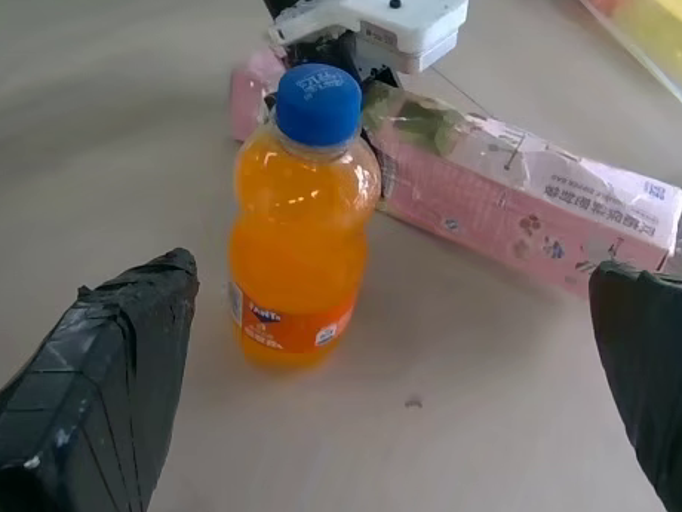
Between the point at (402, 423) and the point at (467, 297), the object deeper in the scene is the point at (467, 297).
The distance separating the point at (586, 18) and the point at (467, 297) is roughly 34.9 cm.
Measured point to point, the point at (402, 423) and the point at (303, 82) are 16.8 cm apart.
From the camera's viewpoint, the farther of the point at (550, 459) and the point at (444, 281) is the point at (444, 281).
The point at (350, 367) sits 29.5 cm from the camera.
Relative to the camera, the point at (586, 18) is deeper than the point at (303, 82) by 33.9 cm.
